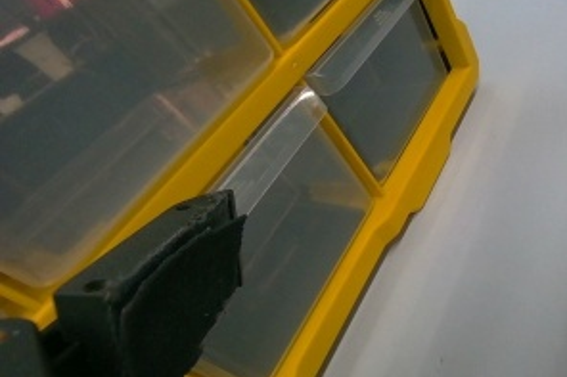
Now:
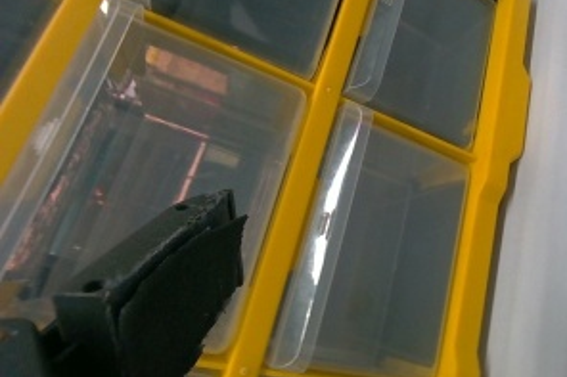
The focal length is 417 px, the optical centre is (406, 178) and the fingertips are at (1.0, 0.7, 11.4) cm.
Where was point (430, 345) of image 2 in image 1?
[267, 361]
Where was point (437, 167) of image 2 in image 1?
[341, 186]
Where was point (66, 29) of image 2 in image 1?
out of view
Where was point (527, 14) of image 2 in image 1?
[468, 97]
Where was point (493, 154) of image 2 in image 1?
[401, 197]
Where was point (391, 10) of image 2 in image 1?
[378, 30]
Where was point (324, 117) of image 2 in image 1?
[280, 87]
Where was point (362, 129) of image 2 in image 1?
[310, 119]
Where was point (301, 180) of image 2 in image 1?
[226, 137]
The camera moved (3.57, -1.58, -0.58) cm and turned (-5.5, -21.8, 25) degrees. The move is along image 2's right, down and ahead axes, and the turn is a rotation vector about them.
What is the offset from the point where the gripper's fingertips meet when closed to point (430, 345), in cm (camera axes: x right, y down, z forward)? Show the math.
Match in image 1: (267, 361)
Lens distortion: small
Without the rotation = (267, 361) rotated by (5.5, 21.8, -25) degrees = (504, 319)
Shift in x = 504 − 430 = 74 px
Pixels from centre = 504 − 406 = 98 px
Depth = (focal length × move right − pixels from centre × move ahead) / shift = (417 × 3.57 − 98 × (-0.58)) / 74 = (1488.69 − (-56.84)) / 74 = 1545.53 / 74 = 20.9 cm
Right of the camera = (x − centre x) × depth / focal length = (430 − 406) × 20.9 / 417 = 1.2 cm
Down from the camera = (y − centre y) × depth / focal length = (345 − 178) × 20.9 / 417 = 8.4 cm
From the fingertips = (right, down, depth) − fingertips = (1.2, 8.4, 20.9) − (1.0, 0.7, 11.4) = (0.2, 7.7, 9.5) cm
Between the fingers? no
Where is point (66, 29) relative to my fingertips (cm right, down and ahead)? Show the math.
Match in image 1: out of view, so can't triangulate
Depth ≈ 15.0 cm
Right of the camera ≈ -12.4 cm
Down from the camera ≈ -5.4 cm
From the fingertips = (right, down, depth) − fingertips = (-12.4, -5.4, 15.0) − (1.0, 0.7, 11.4) = (-13.4, -6.1, 3.6) cm
Between the fingers? no
